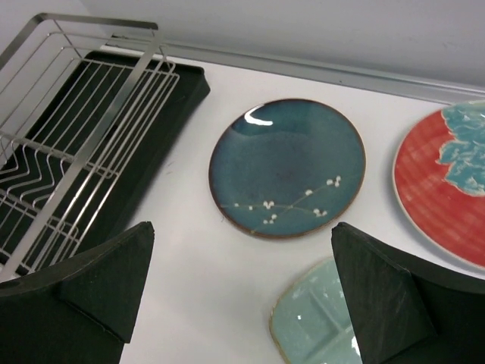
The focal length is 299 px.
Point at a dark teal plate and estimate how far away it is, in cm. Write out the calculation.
Pixel: (288, 168)
Edge pixels: (215, 201), (358, 135)
Size in the image = sqrt((358 - 215)^2 + (201 - 135)^2) = 157 px
True size: about 21.0 cm
Distance = focal length * true size / size in the image = 299 * 21.0 / 157 = 40.0 cm
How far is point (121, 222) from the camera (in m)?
0.435
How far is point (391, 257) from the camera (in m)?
0.097
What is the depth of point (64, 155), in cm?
45.8
